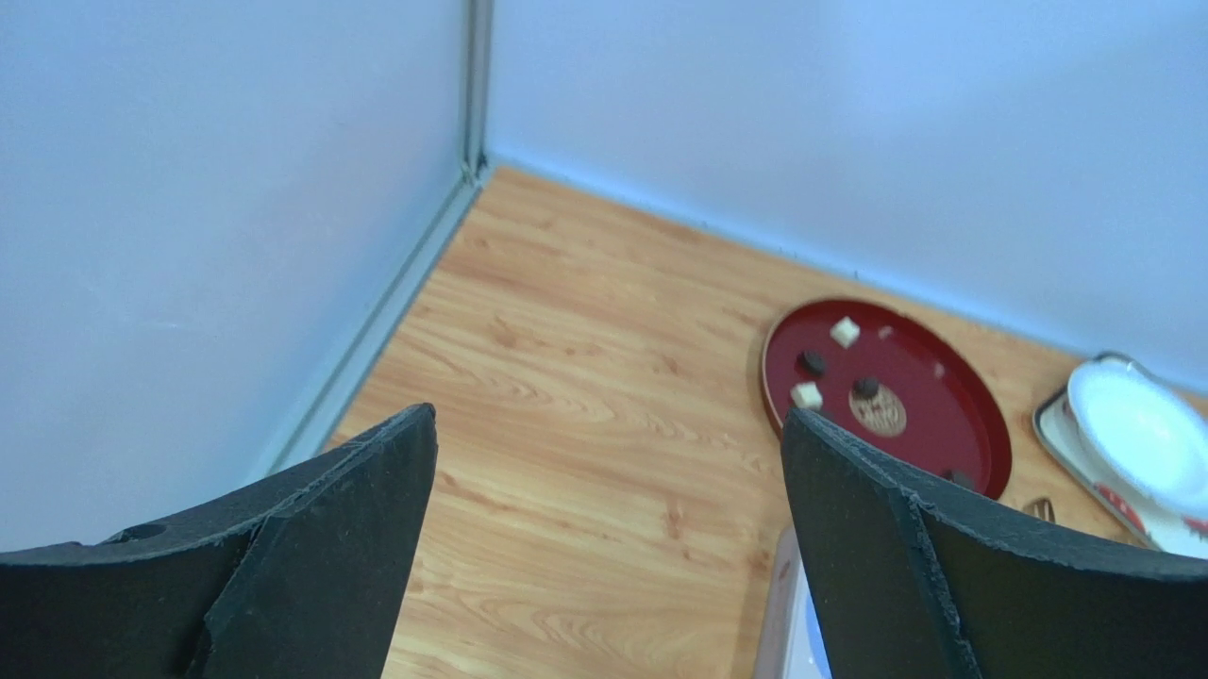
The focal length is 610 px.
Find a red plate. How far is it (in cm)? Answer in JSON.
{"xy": [932, 421], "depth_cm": 71.4}
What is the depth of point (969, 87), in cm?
65.6
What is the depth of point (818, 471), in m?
0.12
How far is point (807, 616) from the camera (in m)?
0.51
